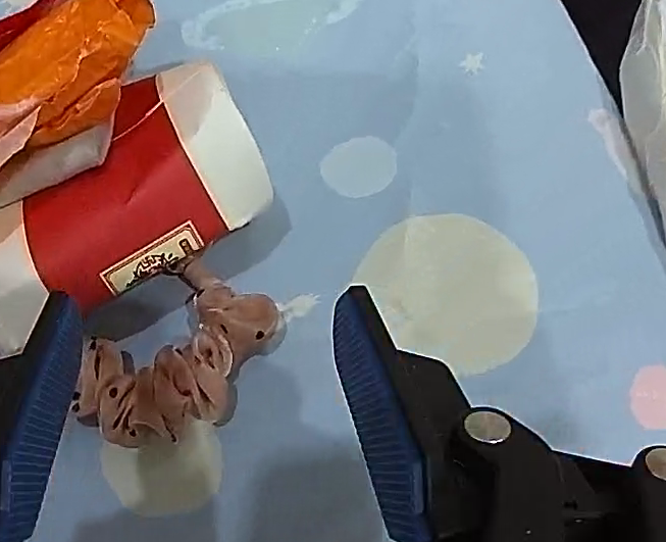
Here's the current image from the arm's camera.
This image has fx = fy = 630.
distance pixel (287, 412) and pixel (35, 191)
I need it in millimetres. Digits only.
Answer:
90
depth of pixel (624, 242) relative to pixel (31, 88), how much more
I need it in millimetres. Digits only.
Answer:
39
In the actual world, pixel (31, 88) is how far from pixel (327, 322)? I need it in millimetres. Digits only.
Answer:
102
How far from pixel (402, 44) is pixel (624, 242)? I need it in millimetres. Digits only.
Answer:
108
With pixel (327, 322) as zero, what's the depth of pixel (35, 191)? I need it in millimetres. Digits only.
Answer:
-24
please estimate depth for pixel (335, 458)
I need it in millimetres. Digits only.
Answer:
162
